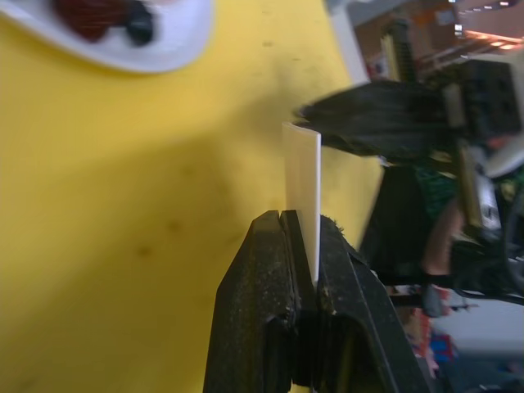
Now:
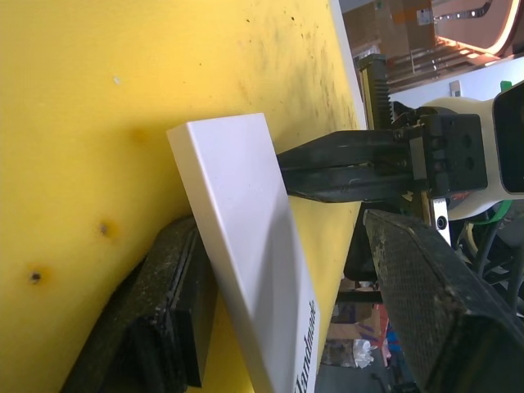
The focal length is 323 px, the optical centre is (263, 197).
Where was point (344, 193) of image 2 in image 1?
moved
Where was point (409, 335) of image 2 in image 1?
on the gripper
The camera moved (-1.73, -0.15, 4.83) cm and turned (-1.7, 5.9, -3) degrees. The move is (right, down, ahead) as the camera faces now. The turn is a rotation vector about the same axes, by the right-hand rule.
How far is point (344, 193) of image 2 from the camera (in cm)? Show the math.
Same point in image 1: it moved, so can't triangulate
Depth by eye ≈ 13.3 cm
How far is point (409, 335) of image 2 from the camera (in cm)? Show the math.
Same point in image 1: it moves with the camera, so can't triangulate
Depth by eye ≈ 6.9 cm
